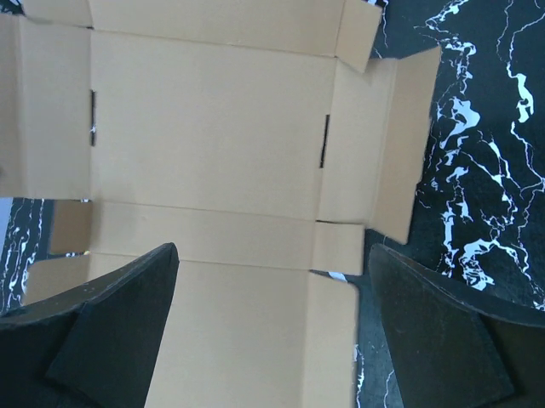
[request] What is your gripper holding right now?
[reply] Nothing.
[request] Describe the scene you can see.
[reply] An unfolded brown cardboard box with creases, flaps and narrow slots lies on a black surface with white marble-like veins. Two dark gripper fingers reach in from the lower left and lower right corners, with open space between them.
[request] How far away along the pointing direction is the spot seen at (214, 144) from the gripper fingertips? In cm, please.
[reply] About 21.2 cm.
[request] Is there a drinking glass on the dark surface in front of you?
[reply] No, there is no drinking glass in view.
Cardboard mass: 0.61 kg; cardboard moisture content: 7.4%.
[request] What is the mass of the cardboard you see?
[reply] The cardboard has a mass of 0.61 kg.
